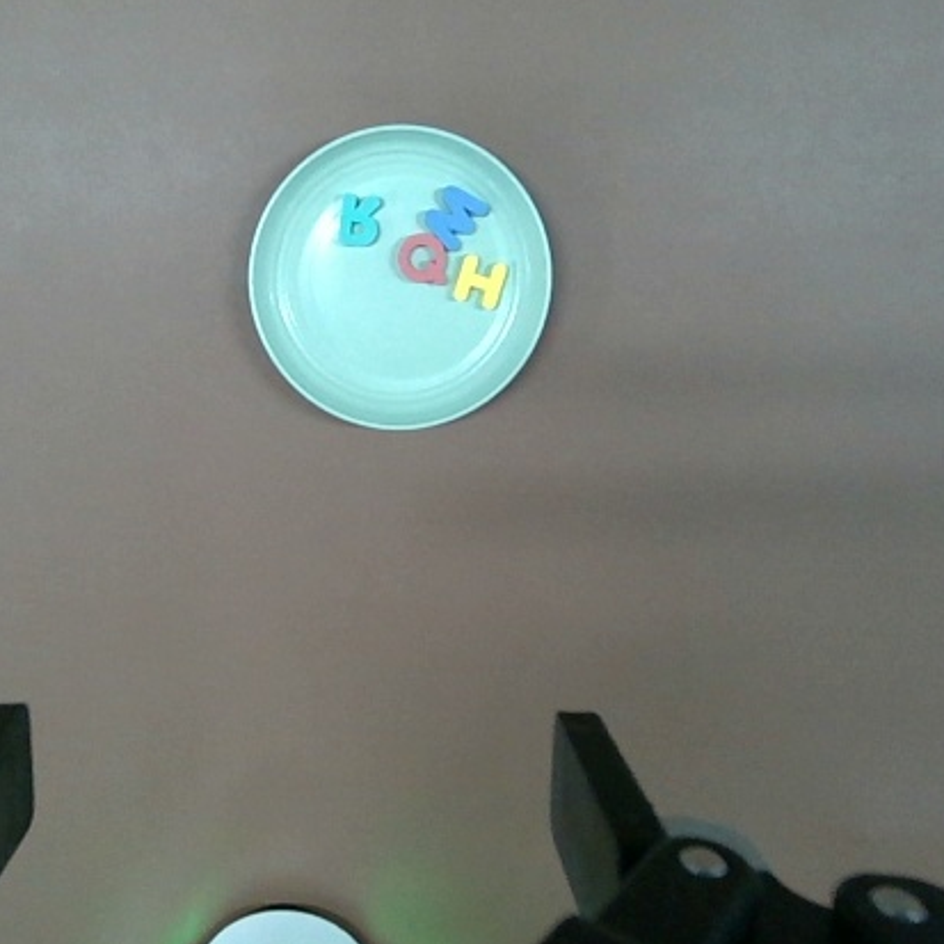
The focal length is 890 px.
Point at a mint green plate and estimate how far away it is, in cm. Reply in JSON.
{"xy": [401, 357], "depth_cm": 61.5}
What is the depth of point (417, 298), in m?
0.608
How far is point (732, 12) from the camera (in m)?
0.575
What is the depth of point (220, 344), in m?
0.623
